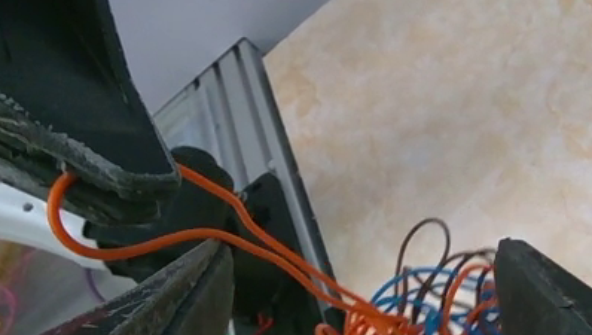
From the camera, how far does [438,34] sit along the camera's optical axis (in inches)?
20.35

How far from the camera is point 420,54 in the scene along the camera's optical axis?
1.709ft

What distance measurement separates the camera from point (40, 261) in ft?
2.457

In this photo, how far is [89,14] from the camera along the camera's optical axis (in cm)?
14.2

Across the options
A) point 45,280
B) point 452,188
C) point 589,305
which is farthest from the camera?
point 45,280

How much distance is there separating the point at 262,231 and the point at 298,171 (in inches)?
2.65

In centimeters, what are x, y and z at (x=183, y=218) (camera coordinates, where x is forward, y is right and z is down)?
(40.6, -6.7, 3.1)

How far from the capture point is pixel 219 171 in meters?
0.442

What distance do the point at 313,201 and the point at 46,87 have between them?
40.6cm

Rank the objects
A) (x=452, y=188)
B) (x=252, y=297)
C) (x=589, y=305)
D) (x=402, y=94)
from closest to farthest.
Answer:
(x=589, y=305), (x=452, y=188), (x=252, y=297), (x=402, y=94)

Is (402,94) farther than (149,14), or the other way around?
(149,14)

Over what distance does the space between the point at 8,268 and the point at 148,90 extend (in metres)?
0.261

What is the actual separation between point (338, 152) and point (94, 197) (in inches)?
16.51

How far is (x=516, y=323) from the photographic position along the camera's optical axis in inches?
4.89

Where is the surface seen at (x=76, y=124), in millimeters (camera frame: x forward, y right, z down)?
(117, -37, -8)

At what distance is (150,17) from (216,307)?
58.9 centimetres

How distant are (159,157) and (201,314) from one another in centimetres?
3.1

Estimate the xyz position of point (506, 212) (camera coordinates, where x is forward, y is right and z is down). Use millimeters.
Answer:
(396, 134, 28)

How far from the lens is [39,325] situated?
0.688m

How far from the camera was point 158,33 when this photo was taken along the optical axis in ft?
2.280

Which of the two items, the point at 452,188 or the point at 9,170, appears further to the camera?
the point at 452,188

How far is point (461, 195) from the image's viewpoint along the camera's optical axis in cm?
42.6
